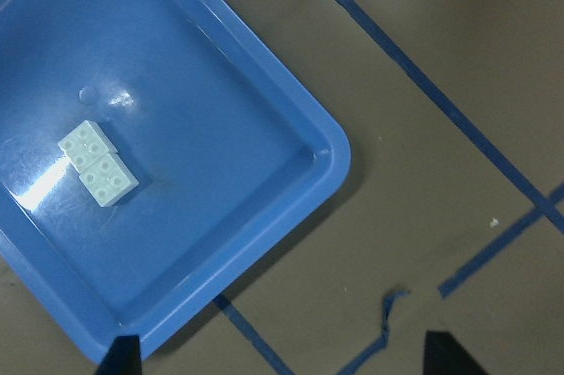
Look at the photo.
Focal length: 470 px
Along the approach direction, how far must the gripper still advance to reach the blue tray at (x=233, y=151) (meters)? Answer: approx. 0.232 m
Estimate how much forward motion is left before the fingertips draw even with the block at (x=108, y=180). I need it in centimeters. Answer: approx. 22.0 cm
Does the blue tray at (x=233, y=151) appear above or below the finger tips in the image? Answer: above
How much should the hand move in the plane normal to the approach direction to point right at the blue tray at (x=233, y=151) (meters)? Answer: 0.022 m left and 0.053 m up
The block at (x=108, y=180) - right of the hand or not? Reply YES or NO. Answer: NO
